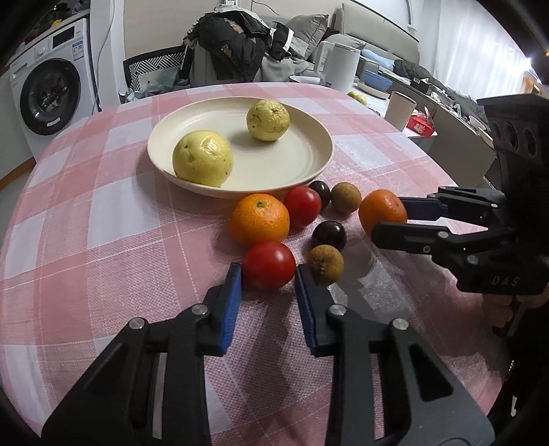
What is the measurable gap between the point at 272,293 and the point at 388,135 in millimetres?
350

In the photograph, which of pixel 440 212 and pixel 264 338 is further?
pixel 440 212

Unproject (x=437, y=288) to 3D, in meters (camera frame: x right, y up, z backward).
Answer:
(0.154, -0.066, -0.136)

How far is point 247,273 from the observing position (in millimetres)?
116

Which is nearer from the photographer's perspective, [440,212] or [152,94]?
[440,212]

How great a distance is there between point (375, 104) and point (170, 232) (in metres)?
0.93

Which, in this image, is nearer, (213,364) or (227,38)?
(213,364)

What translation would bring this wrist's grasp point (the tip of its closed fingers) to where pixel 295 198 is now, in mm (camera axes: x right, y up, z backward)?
(19, 47, -15)

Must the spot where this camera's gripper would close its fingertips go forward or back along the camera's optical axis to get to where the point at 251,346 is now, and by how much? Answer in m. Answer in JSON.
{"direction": "back", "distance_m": 0.028}

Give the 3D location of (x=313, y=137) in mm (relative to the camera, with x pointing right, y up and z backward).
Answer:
(53, 92, -231)

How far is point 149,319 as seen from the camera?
10.1 cm

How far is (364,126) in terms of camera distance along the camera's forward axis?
0.32 m

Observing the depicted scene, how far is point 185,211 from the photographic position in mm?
157

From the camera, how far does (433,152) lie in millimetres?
817

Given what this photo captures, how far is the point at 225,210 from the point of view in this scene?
0.535ft

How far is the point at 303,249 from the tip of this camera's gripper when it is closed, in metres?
0.03

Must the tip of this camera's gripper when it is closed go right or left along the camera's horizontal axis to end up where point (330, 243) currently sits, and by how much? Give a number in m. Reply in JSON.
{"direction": "right", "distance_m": 0.042}

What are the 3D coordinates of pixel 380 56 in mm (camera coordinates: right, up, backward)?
(1168, 1665, -1491)

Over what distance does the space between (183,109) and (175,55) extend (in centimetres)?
140.7

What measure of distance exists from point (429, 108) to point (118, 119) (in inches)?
50.92

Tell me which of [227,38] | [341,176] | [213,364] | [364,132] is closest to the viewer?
[213,364]

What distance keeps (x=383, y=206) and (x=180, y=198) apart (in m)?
0.16

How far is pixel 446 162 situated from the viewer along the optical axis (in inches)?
30.20

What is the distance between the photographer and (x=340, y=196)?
164mm

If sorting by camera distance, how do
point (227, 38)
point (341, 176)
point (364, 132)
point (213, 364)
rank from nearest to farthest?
1. point (213, 364)
2. point (341, 176)
3. point (364, 132)
4. point (227, 38)

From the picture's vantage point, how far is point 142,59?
3.097 ft

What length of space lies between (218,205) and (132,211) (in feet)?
0.24
